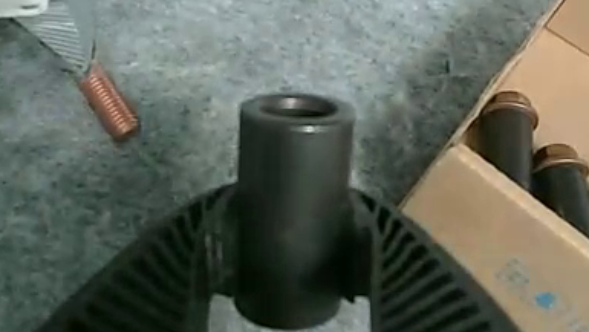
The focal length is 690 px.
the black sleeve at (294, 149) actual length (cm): 4.0
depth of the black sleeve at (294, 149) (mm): 110
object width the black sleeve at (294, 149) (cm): 2.0
